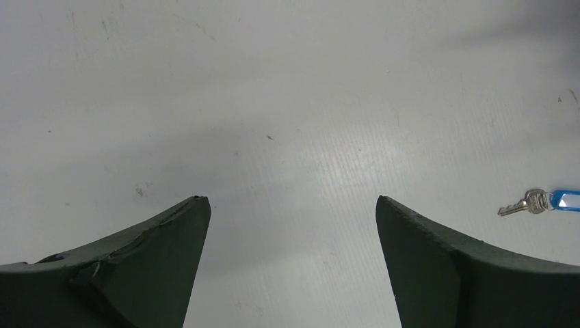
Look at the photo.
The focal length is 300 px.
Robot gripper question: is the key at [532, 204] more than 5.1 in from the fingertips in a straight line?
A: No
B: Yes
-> B
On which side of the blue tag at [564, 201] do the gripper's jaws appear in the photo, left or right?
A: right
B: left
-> B
